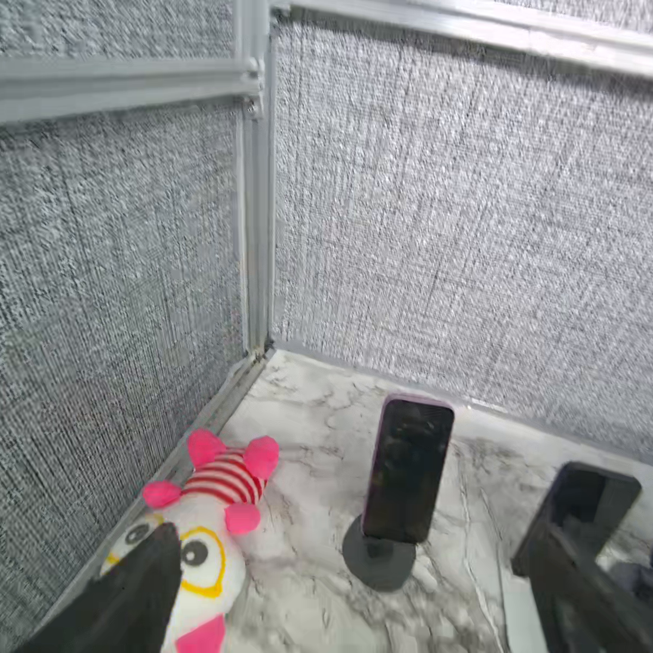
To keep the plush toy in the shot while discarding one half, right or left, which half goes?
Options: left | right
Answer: right
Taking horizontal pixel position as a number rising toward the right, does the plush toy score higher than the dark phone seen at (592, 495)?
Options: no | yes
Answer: no
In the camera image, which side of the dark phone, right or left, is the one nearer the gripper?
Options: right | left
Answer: left
